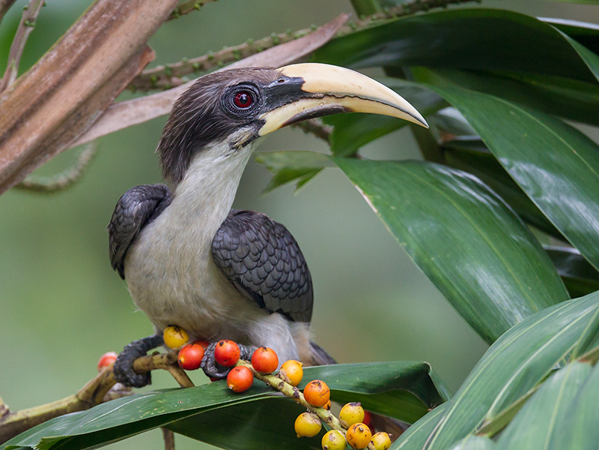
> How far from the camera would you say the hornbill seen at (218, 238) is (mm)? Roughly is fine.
482 millimeters
